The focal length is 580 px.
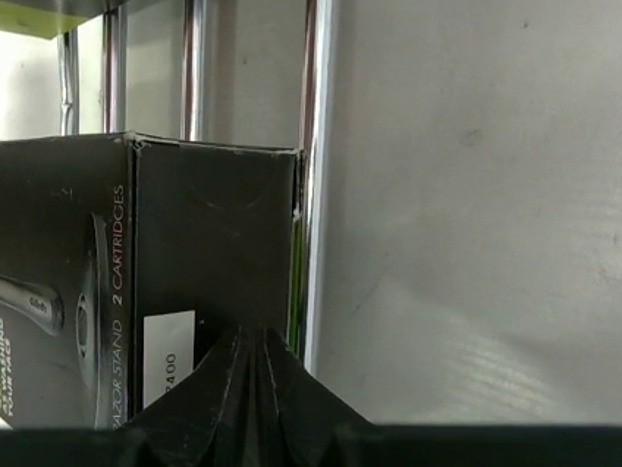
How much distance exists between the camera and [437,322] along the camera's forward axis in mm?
170

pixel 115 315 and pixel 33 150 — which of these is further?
pixel 33 150

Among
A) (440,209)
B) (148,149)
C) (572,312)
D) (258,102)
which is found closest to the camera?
(148,149)

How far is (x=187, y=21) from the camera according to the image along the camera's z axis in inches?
9.08

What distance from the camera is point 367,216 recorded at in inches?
7.29

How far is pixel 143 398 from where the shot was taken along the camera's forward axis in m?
0.13

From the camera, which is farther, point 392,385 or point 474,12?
point 392,385

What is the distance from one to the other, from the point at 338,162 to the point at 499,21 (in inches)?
2.45

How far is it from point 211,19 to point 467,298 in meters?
0.15

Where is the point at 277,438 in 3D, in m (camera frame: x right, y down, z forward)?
(-0.005, 0.028, 0.079)

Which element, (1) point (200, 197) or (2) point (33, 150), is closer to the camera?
(1) point (200, 197)

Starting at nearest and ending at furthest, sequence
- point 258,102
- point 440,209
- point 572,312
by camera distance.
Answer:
point 572,312, point 440,209, point 258,102

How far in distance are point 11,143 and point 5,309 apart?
54 mm

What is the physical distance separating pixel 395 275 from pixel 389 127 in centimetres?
4.5

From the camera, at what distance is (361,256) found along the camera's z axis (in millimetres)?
187

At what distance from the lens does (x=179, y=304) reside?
0.14m

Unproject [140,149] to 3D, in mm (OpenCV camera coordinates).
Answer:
(-37, -18, 124)

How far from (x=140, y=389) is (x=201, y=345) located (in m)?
0.02

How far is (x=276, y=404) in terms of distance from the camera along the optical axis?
0.298 ft

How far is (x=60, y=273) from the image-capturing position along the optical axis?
5.87 inches

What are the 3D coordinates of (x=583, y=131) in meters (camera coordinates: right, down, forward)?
(0.064, -0.024, 0.144)

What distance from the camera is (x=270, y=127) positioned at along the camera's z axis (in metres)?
0.21

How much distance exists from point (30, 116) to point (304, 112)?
24.3cm
